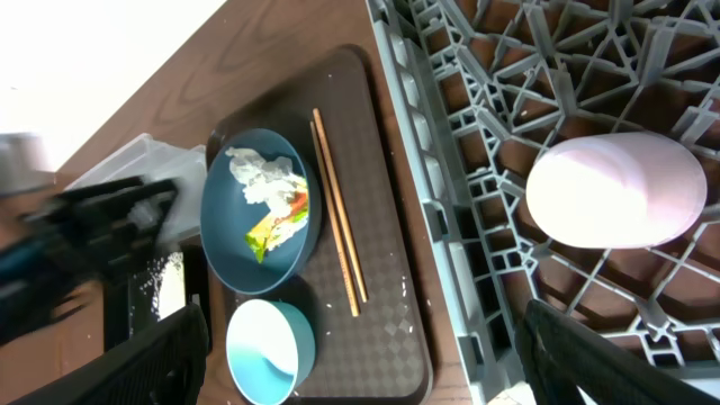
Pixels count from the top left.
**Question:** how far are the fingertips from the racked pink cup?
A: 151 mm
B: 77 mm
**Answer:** A: 151 mm

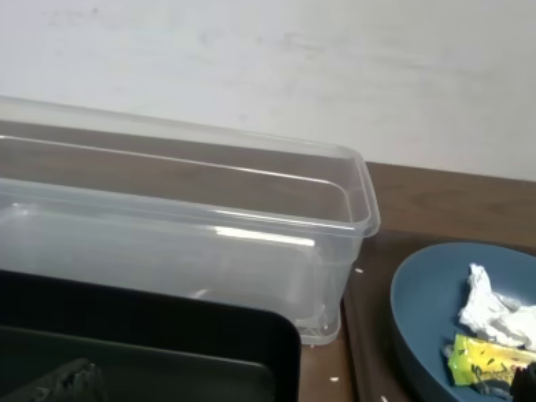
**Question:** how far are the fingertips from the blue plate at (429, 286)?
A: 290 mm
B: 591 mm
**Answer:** A: 290 mm

